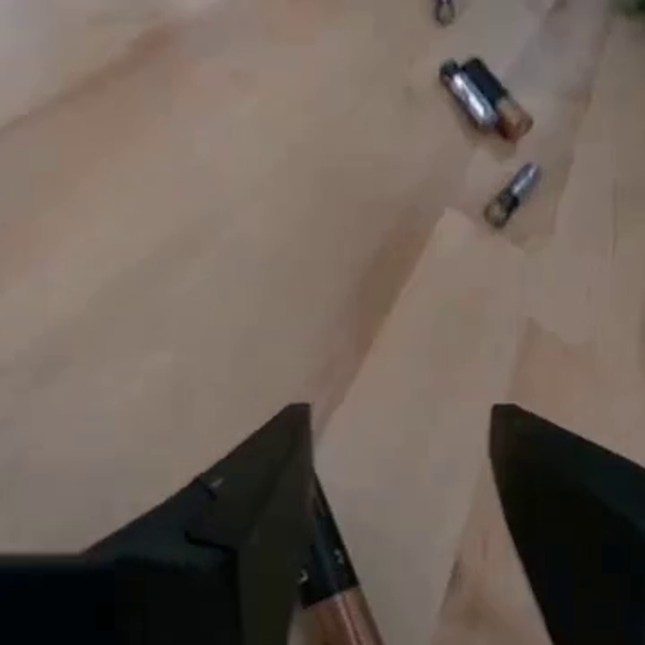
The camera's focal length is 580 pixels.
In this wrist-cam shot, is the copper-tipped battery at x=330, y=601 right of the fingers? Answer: no
